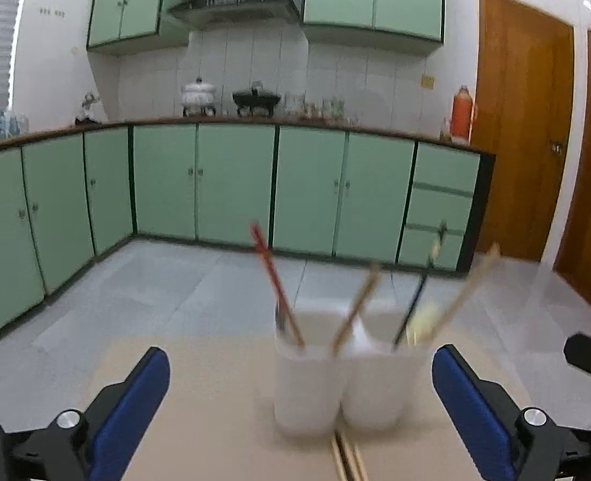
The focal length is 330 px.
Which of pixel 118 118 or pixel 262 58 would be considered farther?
pixel 118 118

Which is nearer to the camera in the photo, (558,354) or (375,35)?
(558,354)

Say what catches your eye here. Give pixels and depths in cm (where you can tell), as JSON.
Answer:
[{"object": "black utensil", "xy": [419, 291], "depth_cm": 33.4}, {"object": "pale wooden chopstick", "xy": [463, 292]}, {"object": "white two-compartment holder", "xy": [339, 383], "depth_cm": 27.6}, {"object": "red-patterned chopstick", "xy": [274, 281]}]

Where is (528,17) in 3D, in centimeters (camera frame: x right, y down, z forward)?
(168.5, -166.0, 154.8)

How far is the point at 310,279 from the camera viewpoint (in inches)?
67.16

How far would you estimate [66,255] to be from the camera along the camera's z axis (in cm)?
135.0

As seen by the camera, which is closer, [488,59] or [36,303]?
[36,303]

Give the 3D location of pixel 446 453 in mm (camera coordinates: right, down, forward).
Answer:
(161, 225, 272)

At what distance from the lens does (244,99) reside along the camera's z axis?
1.828 meters

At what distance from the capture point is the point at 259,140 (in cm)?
170.6

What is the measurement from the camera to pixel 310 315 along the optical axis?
1.043ft

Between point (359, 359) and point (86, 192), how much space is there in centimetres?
169.9

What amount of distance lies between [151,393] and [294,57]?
2289mm

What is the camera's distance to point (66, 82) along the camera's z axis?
163.4cm

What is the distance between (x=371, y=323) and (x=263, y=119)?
1592 mm

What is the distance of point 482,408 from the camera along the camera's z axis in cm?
7.1

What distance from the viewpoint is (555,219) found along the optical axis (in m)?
2.034

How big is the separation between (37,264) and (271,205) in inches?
49.54
